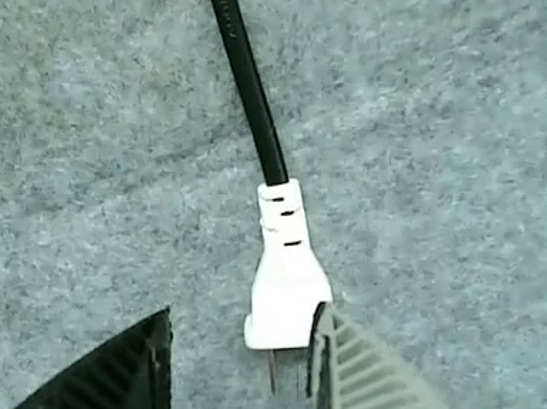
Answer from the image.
Now find how far the surface at [384, 196] is from the surface at [378, 176]. Tell me briefly.

0.005 m

Let me know the depth of the surface at [384, 196]. Tell me briefly.

The depth is 0.152 m.

What's the z-distance of the surface at [482, 252] from the camera? Tell me briefly.

Its depth is about 0.155 m.

Nearer to camera: the surface at [223, 327], or the surface at [385, 371]? Tell me briefly.

That's the surface at [385, 371].

I'm wondering how far the surface at [482, 252] is from the surface at [181, 340]. Tell me briefly.

0.076 m

Let me check the distance from the surface at [223, 327] to the surface at [385, 371]. Tell me briefly.

It's about 0.062 m.

